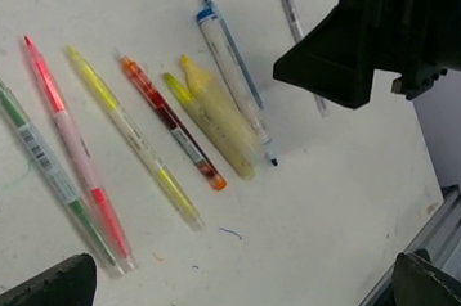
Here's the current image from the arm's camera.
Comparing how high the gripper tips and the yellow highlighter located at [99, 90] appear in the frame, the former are lower.
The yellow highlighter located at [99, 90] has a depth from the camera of 307 millimetres.
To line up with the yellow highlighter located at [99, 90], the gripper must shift left.
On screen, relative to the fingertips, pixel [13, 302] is lower.
